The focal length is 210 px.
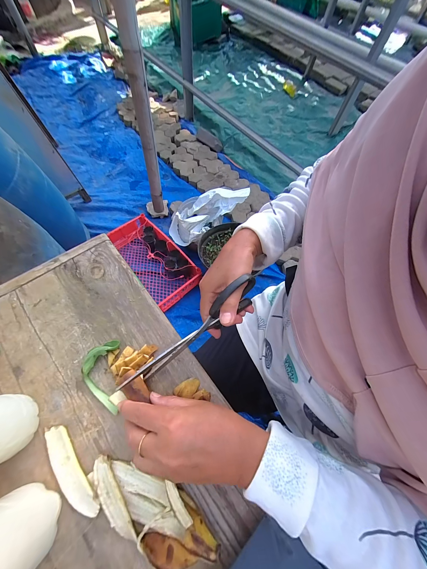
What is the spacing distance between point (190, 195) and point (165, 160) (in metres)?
0.457

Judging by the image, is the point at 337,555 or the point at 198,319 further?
the point at 198,319

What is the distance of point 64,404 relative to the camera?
0.255 meters

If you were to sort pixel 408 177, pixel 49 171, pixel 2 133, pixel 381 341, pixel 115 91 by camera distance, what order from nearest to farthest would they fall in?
pixel 408 177
pixel 381 341
pixel 2 133
pixel 49 171
pixel 115 91

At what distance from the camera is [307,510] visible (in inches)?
6.69

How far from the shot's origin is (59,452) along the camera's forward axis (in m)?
0.233

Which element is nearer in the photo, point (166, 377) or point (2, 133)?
point (166, 377)

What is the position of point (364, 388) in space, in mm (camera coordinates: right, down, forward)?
(136, 93, 189)

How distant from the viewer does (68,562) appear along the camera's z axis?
0.669ft

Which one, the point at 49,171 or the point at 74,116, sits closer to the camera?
the point at 49,171

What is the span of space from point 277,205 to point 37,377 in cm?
39.4

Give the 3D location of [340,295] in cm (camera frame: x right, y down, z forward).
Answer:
(12.8, 1.1, 21.2)

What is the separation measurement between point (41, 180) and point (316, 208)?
3.362ft

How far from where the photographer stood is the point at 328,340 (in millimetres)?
218

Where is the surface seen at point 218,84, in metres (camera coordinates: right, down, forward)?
(0.049, -1.922, 2.025)

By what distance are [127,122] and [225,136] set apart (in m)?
0.879

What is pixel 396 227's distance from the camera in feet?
0.522

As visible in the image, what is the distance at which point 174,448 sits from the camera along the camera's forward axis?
182 mm

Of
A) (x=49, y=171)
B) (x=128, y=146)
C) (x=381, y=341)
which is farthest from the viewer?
(x=128, y=146)

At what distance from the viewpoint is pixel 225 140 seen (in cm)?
170.1

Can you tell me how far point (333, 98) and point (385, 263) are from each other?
106.13 inches

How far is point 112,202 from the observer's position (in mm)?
1395

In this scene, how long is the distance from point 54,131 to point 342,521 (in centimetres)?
258.7
